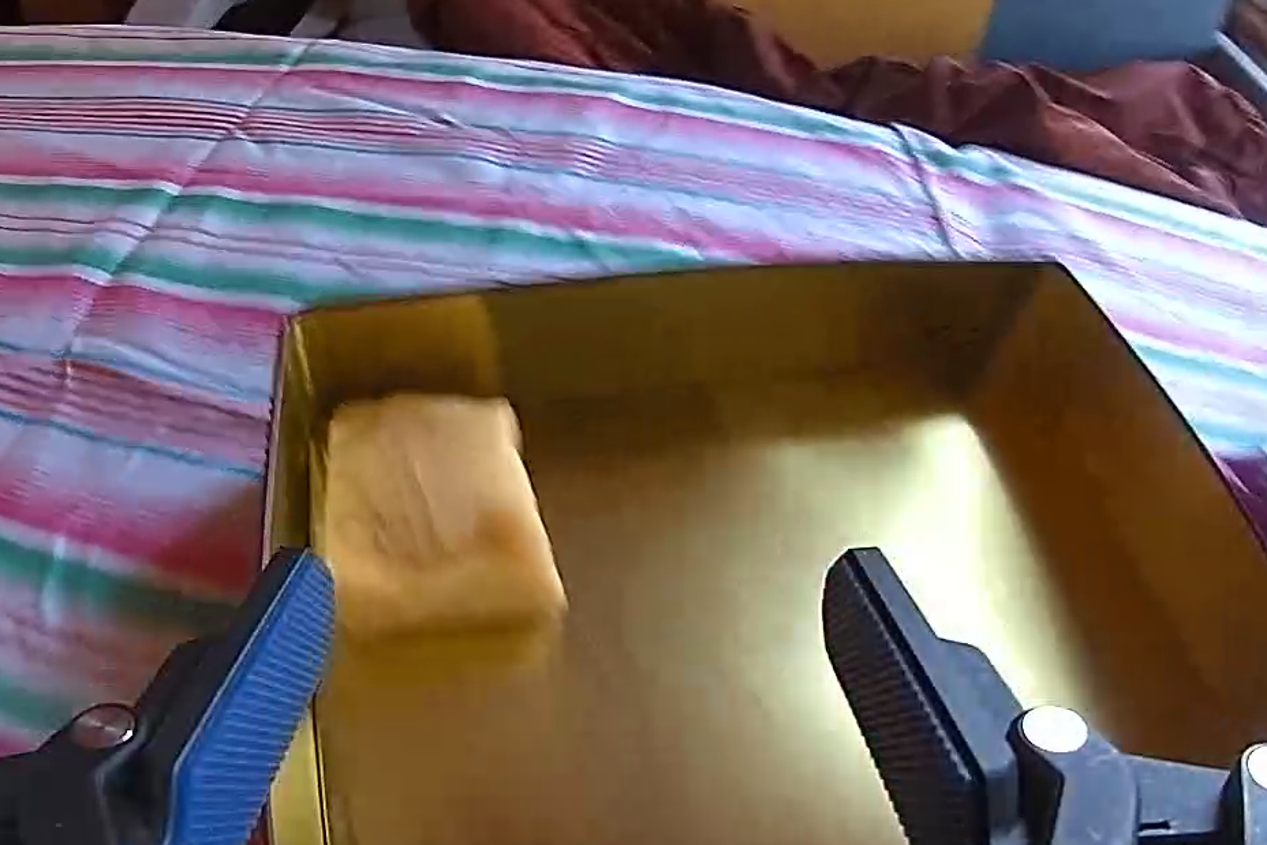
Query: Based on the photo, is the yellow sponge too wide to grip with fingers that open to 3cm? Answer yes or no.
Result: Yes.
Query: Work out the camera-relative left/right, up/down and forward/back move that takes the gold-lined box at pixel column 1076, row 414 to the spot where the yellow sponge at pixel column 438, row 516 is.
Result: 21.5cm left, 1.6cm down, 6.1cm back.
